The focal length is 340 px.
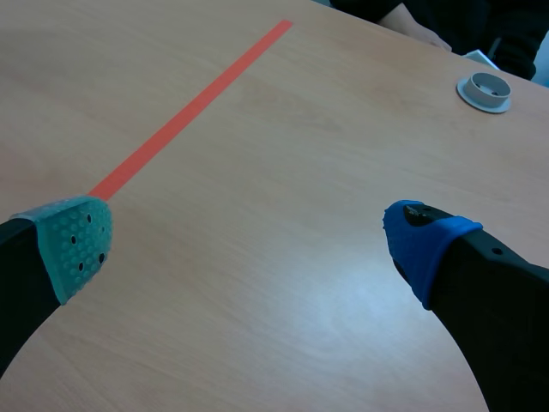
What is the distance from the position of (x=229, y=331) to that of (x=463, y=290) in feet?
0.712

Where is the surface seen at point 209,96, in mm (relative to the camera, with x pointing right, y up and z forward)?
(-87, 133, 414)

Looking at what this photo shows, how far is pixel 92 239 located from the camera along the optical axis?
0.330ft

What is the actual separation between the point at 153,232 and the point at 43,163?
0.139 metres

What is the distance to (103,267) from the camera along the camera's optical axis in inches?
10.92

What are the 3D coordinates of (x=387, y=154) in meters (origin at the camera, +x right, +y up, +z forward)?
(0.128, 0.060, 0.398)

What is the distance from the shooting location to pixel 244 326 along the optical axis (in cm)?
26.7

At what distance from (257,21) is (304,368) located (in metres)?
0.502

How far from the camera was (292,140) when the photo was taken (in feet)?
1.277

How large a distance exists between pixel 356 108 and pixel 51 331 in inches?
15.65

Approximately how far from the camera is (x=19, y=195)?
30.5cm

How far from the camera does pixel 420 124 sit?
0.437 meters

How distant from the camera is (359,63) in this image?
1.644 ft

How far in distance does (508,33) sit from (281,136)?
0.793 m

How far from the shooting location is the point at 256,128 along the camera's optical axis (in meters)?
0.393

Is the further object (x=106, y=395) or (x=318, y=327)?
(x=318, y=327)

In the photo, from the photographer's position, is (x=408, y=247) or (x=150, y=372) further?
(x=150, y=372)

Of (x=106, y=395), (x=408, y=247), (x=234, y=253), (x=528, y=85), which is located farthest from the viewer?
(x=528, y=85)

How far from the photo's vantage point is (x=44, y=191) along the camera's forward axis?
1.018ft

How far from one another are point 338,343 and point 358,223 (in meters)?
0.119

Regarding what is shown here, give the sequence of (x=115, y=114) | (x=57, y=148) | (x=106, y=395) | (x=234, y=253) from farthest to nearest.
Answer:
(x=115, y=114) → (x=57, y=148) → (x=234, y=253) → (x=106, y=395)

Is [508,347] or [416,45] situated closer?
[508,347]

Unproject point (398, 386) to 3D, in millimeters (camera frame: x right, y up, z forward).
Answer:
(91, -141, 256)
